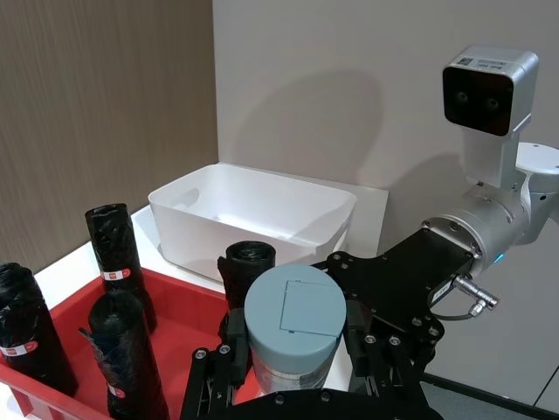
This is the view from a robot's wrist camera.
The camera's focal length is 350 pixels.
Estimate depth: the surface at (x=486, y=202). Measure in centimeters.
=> ~27 centimeters.
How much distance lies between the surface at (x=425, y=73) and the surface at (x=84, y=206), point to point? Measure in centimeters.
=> ~75 centimeters.
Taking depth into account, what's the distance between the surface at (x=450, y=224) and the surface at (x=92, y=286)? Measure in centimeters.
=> ~39 centimeters.
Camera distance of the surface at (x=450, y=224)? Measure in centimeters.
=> ~26 centimeters.
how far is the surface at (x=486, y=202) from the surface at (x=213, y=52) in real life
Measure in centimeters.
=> ~81 centimeters.
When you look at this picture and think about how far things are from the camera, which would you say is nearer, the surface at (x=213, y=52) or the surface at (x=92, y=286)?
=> The surface at (x=92, y=286).
